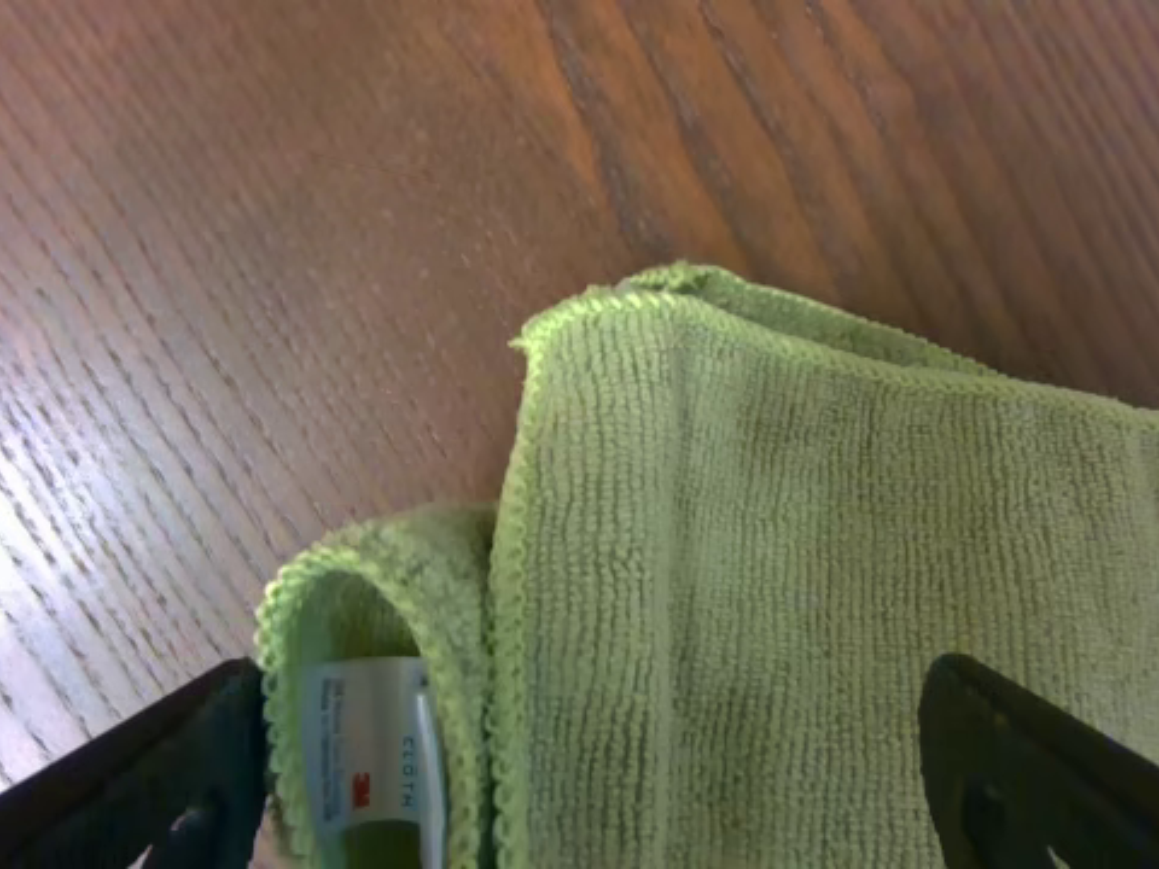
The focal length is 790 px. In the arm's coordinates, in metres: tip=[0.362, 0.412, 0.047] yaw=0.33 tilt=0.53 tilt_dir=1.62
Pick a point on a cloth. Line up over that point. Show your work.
Cloth: at (814, 508)
Spot straight below the gripper: (559, 675)
Error right in the picture ≈ 0.050 m
Error up in the picture ≈ 0.025 m
Picture right, in the arm's axes = (cos(yaw), sin(yaw)) = (cos(0.33), sin(0.33)) = (0.946, 0.324)
Picture up, in the arm's axes = (-sin(yaw), cos(yaw)) = (-0.324, 0.946)
Move = error right × picture right + error up × picture up = 0.050 × (0.946, 0.324) + 0.025 × (-0.324, 0.946) = (0.039, 0.040) m
New position = tip + move = (0.362, 0.412) + (0.039, 0.040) = (0.401, 0.452) m
Length of the move = √(0.039² + 0.040²) = 0.056 m
Already lined up (within 0.02 m)? 0.056 ≥ 0.02, so no
